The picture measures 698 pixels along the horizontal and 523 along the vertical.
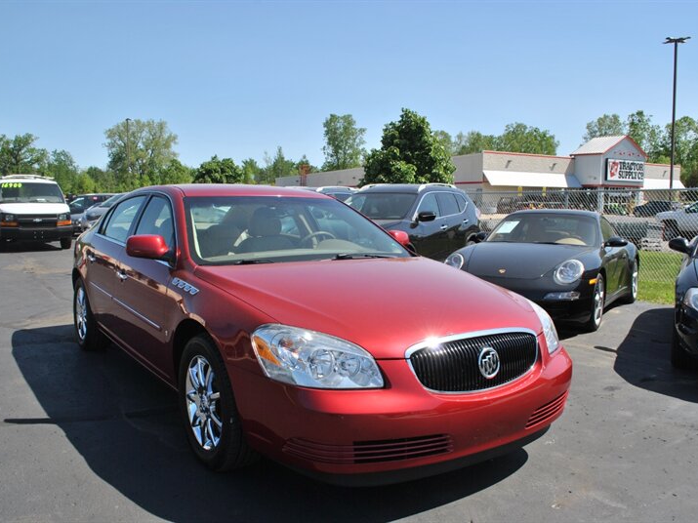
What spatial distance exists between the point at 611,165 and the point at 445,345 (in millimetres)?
55136

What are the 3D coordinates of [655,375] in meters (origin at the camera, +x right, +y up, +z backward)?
(2.70, -1.00, -5.15)

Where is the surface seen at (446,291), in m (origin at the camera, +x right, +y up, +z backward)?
(0.55, -0.17, -3.28)

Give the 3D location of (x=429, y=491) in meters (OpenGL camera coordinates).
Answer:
(0.41, -1.19, -3.00)

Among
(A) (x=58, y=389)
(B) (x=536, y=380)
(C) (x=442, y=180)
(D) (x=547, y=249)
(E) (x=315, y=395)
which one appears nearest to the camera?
(E) (x=315, y=395)

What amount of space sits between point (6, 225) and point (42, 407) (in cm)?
1408

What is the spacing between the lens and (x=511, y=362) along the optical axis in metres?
2.92

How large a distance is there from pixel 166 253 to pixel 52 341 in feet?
10.5

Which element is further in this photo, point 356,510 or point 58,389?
point 58,389

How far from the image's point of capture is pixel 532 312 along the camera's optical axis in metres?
3.34

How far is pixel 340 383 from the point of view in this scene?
2.55 m

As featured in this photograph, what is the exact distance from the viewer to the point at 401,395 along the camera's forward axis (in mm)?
2547

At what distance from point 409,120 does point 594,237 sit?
2455cm

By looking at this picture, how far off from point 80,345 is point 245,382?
367 cm

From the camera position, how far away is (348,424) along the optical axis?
2467 millimetres

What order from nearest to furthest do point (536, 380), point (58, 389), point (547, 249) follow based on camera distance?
point (536, 380) < point (58, 389) < point (547, 249)

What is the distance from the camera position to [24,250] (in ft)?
56.4

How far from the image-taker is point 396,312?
9.47 ft

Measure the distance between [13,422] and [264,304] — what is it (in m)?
2.27

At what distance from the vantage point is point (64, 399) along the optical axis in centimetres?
431

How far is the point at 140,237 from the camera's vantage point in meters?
3.65

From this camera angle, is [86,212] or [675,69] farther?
[675,69]

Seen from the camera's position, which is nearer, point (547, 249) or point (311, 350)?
point (311, 350)
